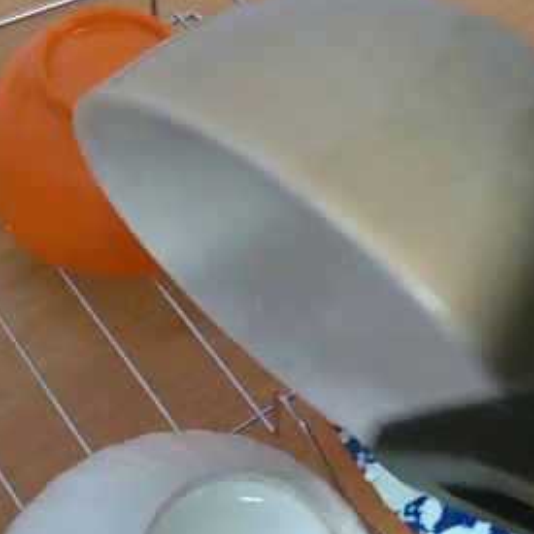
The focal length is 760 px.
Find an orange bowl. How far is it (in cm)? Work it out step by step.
Pixel: (43, 195)
Endpoints: (65, 266), (80, 12)
Span in the image = √((80 − 65)² + (266 − 12)²) = 254 px
True span ≈ 9.6 cm
Distance from the camera = focal length × true span ÷ span in the image = 760 × 9.6 ÷ 254 = 28.7 cm
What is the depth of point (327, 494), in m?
0.200
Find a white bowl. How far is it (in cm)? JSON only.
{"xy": [362, 173], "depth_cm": 10.5}
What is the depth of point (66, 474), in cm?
20.1
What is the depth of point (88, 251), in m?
0.294
